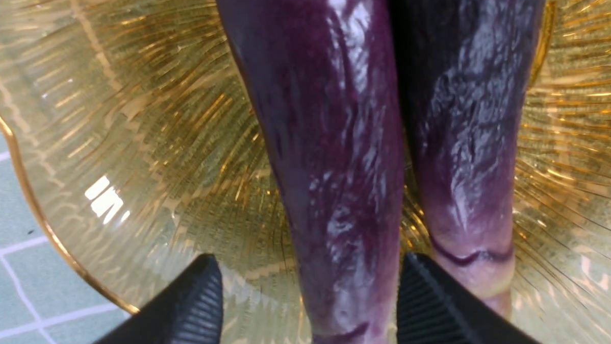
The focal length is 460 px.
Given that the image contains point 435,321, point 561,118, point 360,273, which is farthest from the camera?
point 561,118

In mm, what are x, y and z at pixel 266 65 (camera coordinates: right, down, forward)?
(-9, -26, 111)

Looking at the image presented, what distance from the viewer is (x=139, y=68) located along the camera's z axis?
16.1 centimetres

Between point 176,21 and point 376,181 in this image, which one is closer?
point 376,181

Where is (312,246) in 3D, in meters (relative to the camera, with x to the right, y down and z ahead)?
(0.002, 0.021, 0.131)

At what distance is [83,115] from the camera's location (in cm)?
15.5

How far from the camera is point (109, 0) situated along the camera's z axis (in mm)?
149

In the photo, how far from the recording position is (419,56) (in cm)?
11.2

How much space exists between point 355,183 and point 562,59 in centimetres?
8.1

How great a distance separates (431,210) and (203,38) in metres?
0.095

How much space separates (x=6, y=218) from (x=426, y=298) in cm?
19.3

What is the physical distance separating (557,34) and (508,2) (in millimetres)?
56

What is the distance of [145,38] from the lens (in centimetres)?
15.7

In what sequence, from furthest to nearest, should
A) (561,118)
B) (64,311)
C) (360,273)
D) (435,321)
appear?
(64,311) → (561,118) → (360,273) → (435,321)

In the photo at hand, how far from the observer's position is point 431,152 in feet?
0.410

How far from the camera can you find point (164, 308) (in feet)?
0.287

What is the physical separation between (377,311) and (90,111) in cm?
11.4

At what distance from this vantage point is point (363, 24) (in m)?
0.103

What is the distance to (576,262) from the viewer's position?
167mm

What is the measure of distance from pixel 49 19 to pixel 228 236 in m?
0.096

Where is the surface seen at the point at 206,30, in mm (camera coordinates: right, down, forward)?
(-34, -48, 157)
